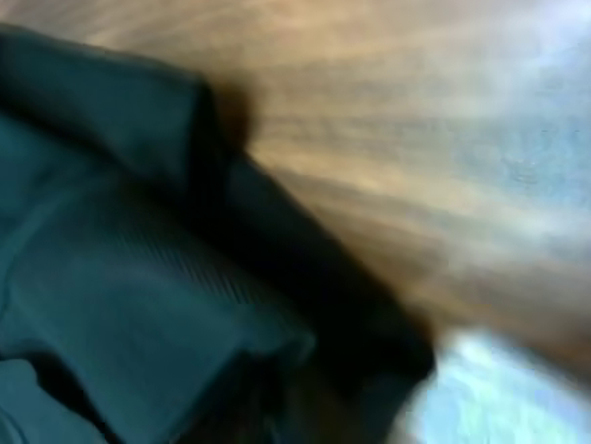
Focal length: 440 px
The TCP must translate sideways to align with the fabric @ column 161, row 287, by 2.8cm to the left.
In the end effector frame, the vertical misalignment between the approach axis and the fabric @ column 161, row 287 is 0.6cm up.
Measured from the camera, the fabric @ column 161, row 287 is 10.8cm away.
